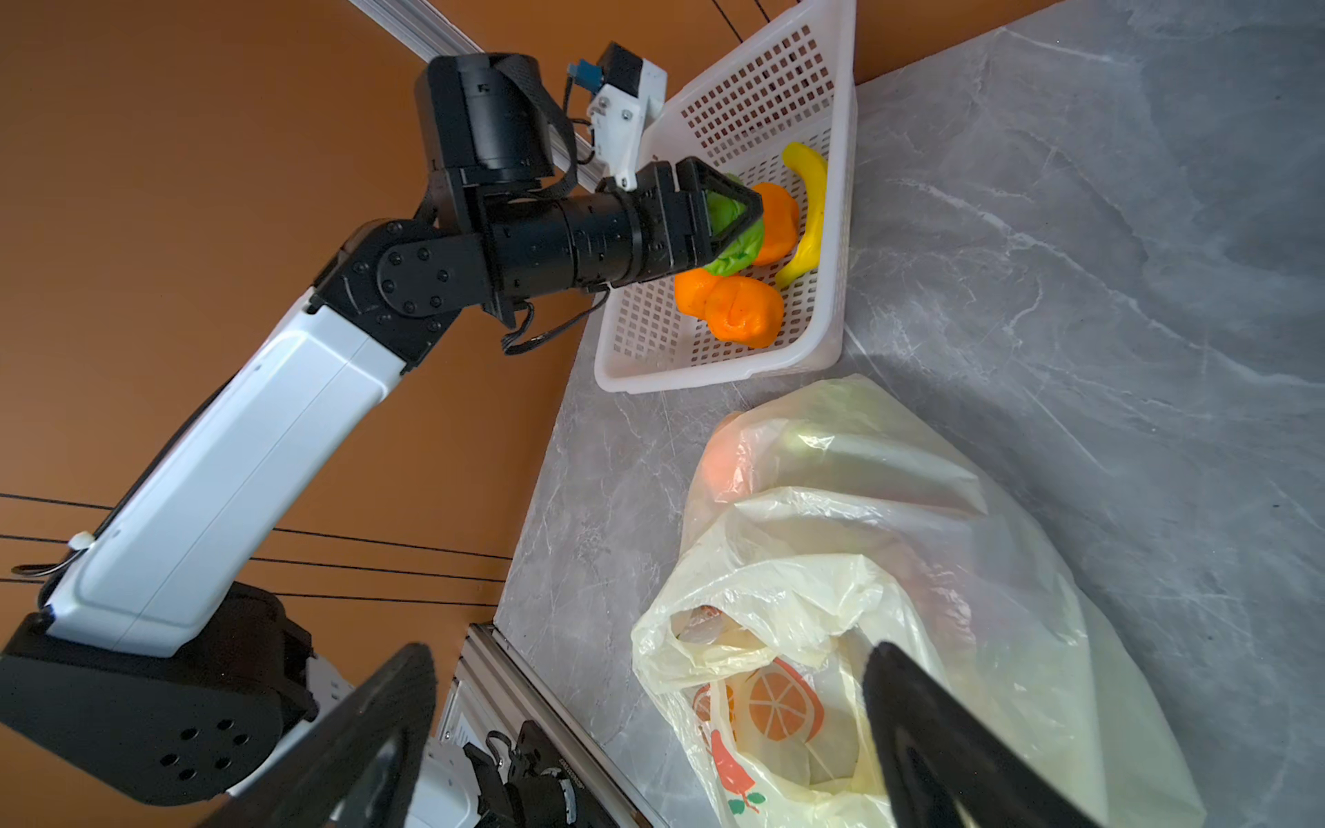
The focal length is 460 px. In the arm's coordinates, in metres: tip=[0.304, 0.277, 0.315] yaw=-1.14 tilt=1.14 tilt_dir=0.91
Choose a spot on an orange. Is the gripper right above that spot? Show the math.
Orange: pixel (742, 306)
Going straight down, the gripper lands at: (957, 667)
Error right in the picture ≈ -0.108 m
Error up in the picture ≈ 0.277 m
Picture right, in the arm's axes = (cos(yaw), sin(yaw)) = (cos(-1.14), sin(-1.14)) = (0.418, -0.909)
Picture up, in the arm's axes = (-sin(yaw), cos(yaw)) = (0.909, 0.418)
Move = error right * picture right + error up * picture up = -0.108 * (0.418, -0.909) + 0.277 * (0.909, 0.418) = (0.207, 0.214) m
Target = tip + move = (0.304, 0.277) + (0.207, 0.214) = (0.511, 0.491) m
Length of the move = sqrt(0.207^2 + 0.214^2) = 0.298 m
Lined up (within 0.02 m)? 0.298 >= 0.02, so no
